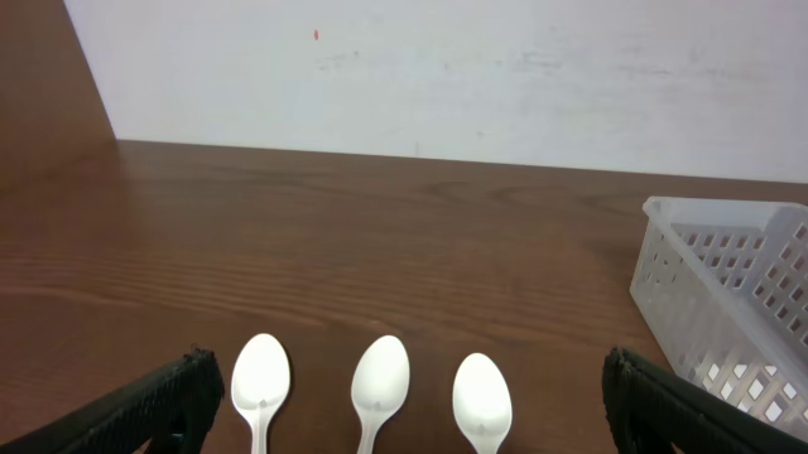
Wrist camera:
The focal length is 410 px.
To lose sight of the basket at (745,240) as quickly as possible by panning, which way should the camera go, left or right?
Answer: left
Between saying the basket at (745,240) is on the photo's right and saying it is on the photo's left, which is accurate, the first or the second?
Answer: the first
